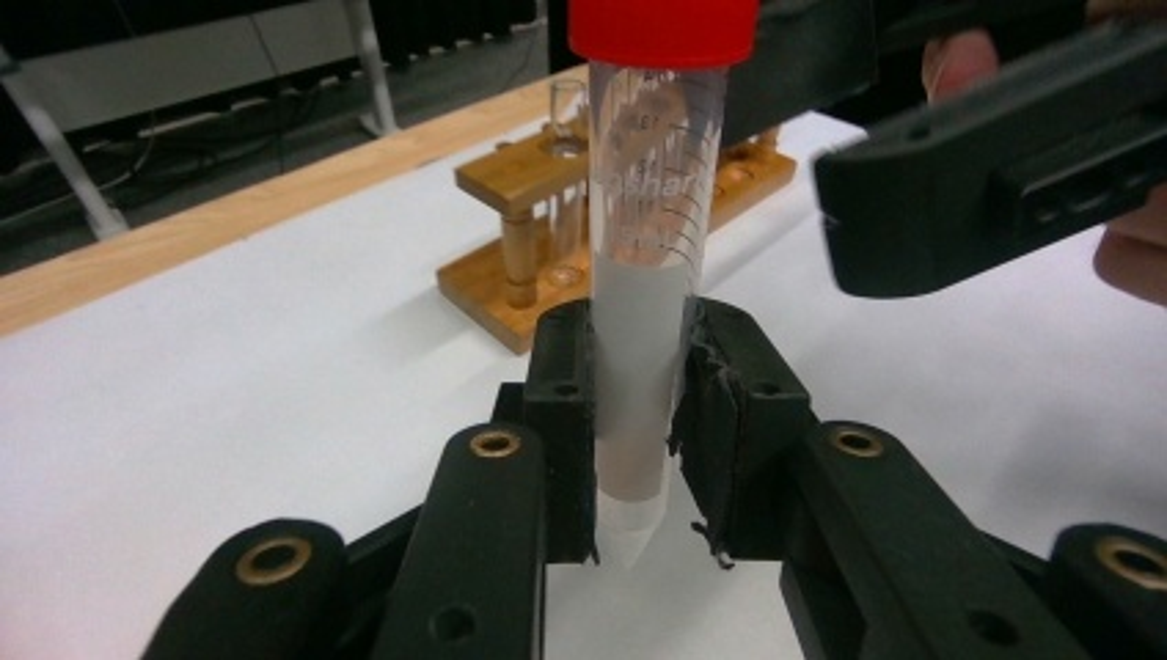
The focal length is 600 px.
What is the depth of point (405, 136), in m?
0.50
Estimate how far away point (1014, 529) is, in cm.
22.1
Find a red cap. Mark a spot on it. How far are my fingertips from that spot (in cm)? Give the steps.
Where the fingertips would meet: pixel (634, 371), depth ≈ 11.4 cm
Red cap: pixel (634, 34), depth ≈ 6.3 cm
Forward = object depth - fingertip depth = 6.3 - 11.4 = -5.1 cm
Right of the fingertips ≈ -0.4 cm
Down from the fingertips ≈ -3.9 cm
Distance = sqrt(forward^2 + right^2 + down^2) = sqrt((-5.1)^2 + (-0.4)^2 + (-3.9)^2) = 6.4 cm
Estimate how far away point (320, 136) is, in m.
1.82
